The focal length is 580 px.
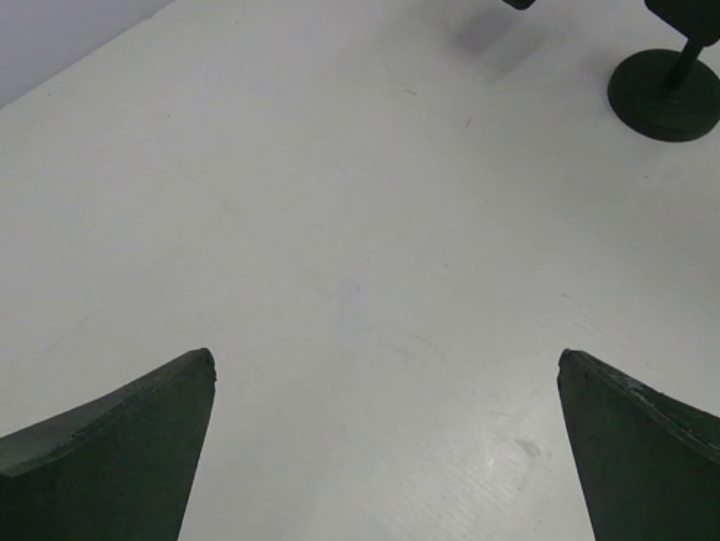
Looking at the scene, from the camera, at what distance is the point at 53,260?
506 mm

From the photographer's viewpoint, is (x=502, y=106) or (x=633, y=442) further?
(x=502, y=106)

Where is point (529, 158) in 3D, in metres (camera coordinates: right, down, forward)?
(0.159, -0.105, 0.538)

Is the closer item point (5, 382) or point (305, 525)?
point (305, 525)

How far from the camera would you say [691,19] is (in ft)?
1.50

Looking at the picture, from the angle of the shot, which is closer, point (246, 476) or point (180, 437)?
point (180, 437)

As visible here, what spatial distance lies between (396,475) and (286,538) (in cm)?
8.7

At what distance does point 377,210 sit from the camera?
51.7 centimetres

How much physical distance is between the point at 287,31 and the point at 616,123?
35.4cm

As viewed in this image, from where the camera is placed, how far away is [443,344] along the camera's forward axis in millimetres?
453

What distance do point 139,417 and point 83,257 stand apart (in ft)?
1.46

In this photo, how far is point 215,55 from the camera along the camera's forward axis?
0.62 metres

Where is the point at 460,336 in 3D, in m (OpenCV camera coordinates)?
(0.080, 0.053, 0.455)

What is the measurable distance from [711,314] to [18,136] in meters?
0.65

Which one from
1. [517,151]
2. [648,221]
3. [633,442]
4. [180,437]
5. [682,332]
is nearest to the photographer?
[633,442]

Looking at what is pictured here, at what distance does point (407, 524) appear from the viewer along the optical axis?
0.39m

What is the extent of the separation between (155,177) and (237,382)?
8.60 inches

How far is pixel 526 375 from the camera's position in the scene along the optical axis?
438 mm

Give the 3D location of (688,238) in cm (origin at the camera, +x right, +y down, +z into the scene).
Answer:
(28.8, -2.9, 49.0)

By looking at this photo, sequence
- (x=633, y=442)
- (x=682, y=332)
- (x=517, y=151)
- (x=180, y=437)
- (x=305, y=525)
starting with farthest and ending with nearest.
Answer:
1. (x=517, y=151)
2. (x=682, y=332)
3. (x=305, y=525)
4. (x=180, y=437)
5. (x=633, y=442)

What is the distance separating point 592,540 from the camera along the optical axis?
1.242ft

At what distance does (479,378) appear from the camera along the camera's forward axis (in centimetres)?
43.8

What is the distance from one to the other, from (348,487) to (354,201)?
246 mm
